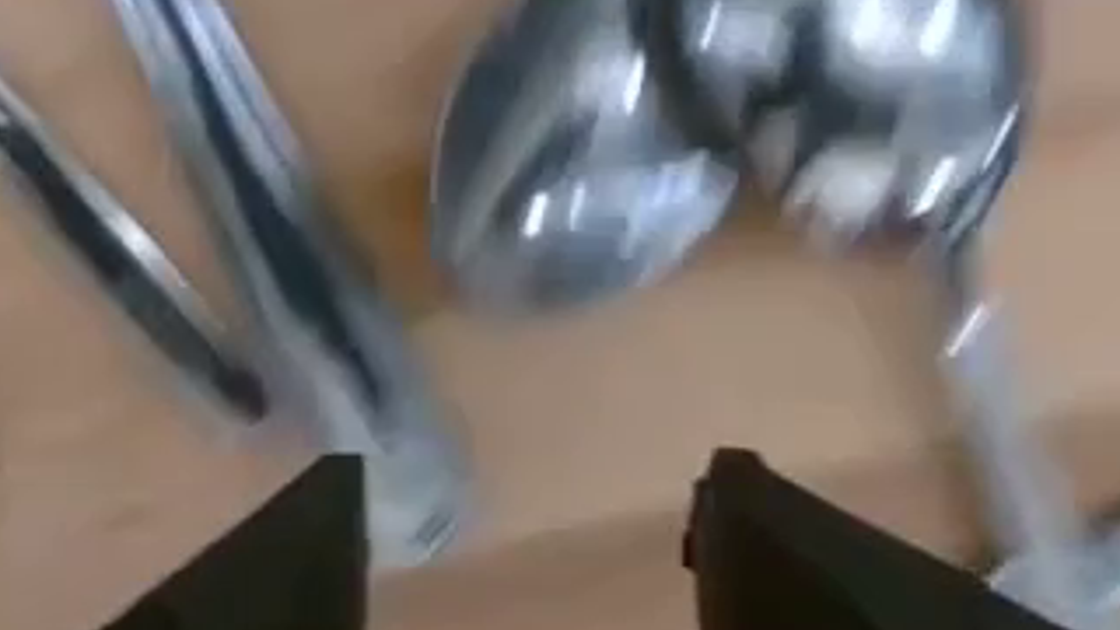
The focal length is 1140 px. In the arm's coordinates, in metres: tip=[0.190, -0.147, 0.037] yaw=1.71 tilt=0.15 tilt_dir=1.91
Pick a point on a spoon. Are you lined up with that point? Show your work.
Spoon: pixel (824, 5)
Where the gripper would land: (445, 360)
Gap right in the image ≈ 0.045 m
Gap up in the image ≈ 0.045 m
Image right, in the arm's axes = (cos(yaw), sin(yaw)) = (cos(1.71), sin(1.71)) = (-0.139, 0.990)
Image up, in the arm's axes = (-sin(yaw), cos(yaw)) = (-0.990, -0.139)
Move = gap right × image right + gap up × image up = 0.045 × (-0.139, 0.990) + 0.045 × (-0.990, -0.139) = (-0.051, 0.038) m
Goal = tip + move = (0.190, -0.147) + (-0.051, 0.038) = (0.139, -0.109) m
Length of the move = √((-0.051)² + 0.038²) = 0.064 m
Lined up (within 0.02 m)? 0.064 ≥ 0.02, so no
